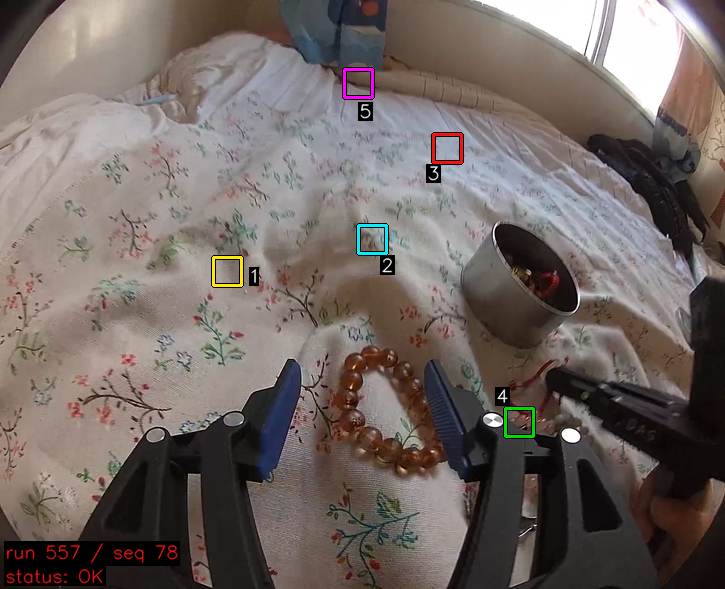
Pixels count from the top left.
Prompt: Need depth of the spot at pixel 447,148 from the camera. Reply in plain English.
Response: Relative to the camera, the spot at pixel 447,148 sits at a depth of 17 inches.

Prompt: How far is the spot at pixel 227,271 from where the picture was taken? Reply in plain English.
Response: The spot at pixel 227,271 lies at roughly 8 inches from the camera.

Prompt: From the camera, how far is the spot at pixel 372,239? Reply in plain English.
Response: Measured from the camera, the spot at pixel 372,239 is 8 inches away.

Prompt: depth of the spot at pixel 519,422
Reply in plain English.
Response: From the lens, the spot at pixel 519,422 is about 6 inches away.

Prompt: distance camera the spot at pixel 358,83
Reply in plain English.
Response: The spot at pixel 358,83 is at a depth of 25 inches.

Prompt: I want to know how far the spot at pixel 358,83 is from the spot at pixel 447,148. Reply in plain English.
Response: The straight-line distance between the spot at pixel 358,83 and the spot at pixel 447,148 is 18 inches.

